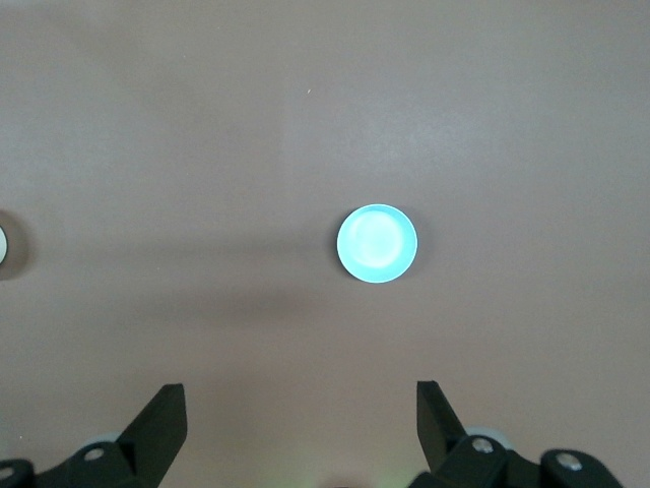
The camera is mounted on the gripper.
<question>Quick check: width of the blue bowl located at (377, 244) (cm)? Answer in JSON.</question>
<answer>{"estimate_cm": 12.5}</answer>
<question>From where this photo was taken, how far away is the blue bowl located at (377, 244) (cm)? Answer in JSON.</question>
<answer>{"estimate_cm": 62.8}</answer>
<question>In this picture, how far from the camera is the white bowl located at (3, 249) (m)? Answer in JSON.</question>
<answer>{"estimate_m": 0.647}</answer>
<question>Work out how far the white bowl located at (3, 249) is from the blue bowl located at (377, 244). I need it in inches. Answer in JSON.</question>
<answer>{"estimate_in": 24.3}</answer>
